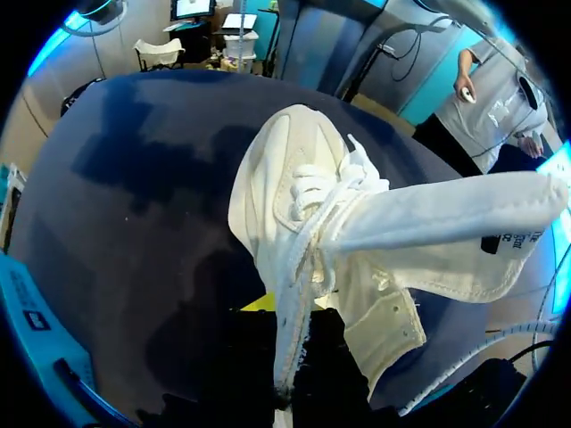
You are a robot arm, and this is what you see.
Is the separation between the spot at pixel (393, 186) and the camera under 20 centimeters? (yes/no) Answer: No
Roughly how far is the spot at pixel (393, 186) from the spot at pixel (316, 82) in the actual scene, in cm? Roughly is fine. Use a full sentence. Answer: The direct distance between the spot at pixel (393, 186) and the spot at pixel (316, 82) works out to 53 centimeters.
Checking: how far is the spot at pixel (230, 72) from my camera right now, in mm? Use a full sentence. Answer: The camera sees the spot at pixel (230, 72) at a depth of 345 millimeters.
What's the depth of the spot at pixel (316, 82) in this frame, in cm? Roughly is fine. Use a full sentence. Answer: From the viewpoint of this photo, the spot at pixel (316, 82) is 57 centimeters away.
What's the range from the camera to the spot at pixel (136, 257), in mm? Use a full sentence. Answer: The spot at pixel (136, 257) lies at roughly 189 millimeters from the camera.
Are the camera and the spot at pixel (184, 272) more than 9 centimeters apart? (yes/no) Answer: Yes
